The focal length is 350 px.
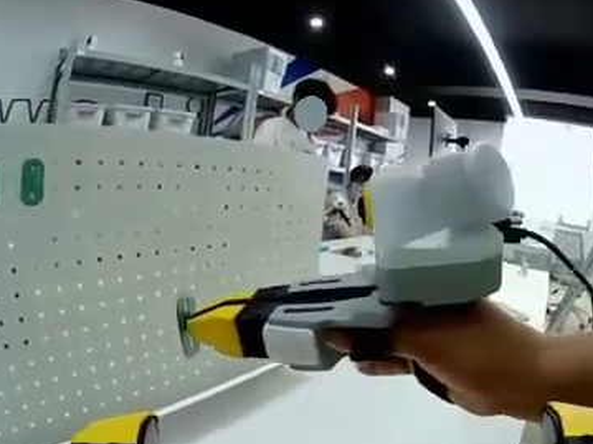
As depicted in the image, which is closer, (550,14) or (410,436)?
(410,436)

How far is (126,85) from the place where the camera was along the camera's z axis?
8.013 ft

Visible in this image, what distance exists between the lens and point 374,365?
0.243 m

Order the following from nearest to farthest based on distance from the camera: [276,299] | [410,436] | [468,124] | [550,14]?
[276,299], [410,436], [550,14], [468,124]

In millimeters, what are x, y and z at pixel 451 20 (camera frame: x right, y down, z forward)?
(1542, -2188, 2990)

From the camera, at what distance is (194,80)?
2484mm

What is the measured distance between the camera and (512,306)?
953mm

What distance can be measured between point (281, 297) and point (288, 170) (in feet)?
1.196

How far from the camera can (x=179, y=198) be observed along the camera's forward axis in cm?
41.2

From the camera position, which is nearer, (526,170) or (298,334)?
(298,334)

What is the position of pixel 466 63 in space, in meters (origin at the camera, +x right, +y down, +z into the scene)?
(2.191, -2.197, 3.949)

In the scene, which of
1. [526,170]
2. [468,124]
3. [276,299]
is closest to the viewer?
[276,299]

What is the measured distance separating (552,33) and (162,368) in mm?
4109

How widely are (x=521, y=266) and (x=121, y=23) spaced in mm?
3376

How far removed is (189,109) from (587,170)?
5546mm

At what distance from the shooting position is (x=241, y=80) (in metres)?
2.942

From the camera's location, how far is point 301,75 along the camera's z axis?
13.148 ft

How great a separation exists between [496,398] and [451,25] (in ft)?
13.182

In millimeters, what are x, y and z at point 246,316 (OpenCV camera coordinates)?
(-28, 51, 184)

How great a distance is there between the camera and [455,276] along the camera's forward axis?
14.4 cm

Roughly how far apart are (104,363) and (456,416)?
0.502m

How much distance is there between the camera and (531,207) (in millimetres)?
4541

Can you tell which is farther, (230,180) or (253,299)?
(230,180)
